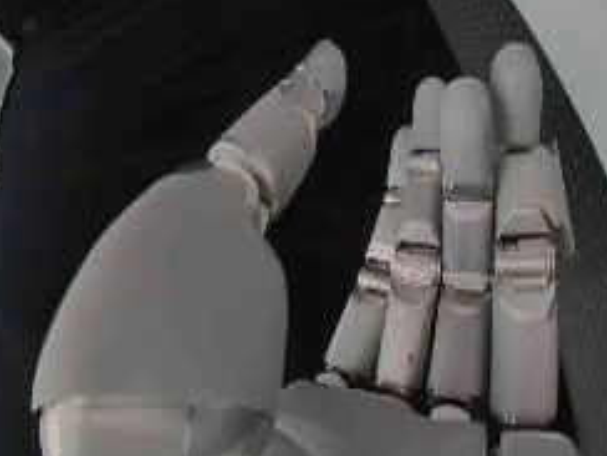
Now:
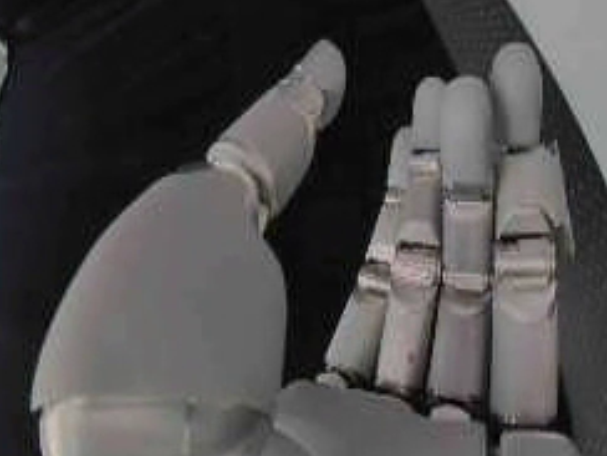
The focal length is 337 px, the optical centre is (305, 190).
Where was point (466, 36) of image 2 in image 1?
[473, 40]
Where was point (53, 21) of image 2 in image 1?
[59, 21]
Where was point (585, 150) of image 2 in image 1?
[595, 165]
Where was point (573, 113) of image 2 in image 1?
[583, 126]
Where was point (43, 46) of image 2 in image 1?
[49, 46]
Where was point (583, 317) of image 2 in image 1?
[590, 329]
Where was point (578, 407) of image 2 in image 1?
[583, 417]
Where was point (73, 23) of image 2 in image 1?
[79, 24]
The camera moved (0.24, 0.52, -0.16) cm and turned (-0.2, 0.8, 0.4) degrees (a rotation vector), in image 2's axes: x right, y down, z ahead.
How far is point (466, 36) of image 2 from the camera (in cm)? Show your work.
In image 1: (473, 40)
Lens distortion: too large to triangulate
Depth by eye ≈ 33.7 cm
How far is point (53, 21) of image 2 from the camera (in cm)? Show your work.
In image 1: (59, 21)
Lens distortion: too large to triangulate
Depth by eye ≈ 139.4 cm
